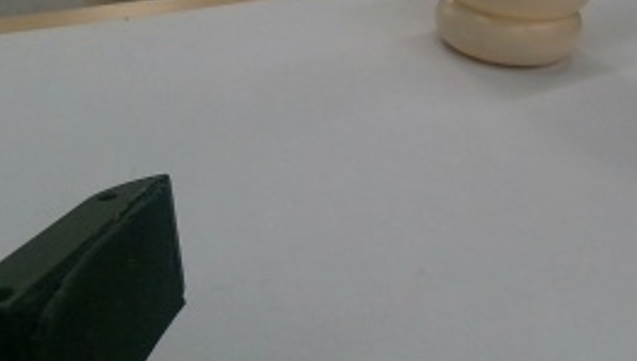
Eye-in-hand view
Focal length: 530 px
the point at [492, 214] depth estimate:
22.1 centimetres
spatial distance the point at [553, 279] to the point at [136, 216]:
16.2 centimetres
the point at [175, 170] depth value:
24.9 centimetres
camera proximity the point at [543, 88] vs the point at [393, 262]:
the point at [393, 262]
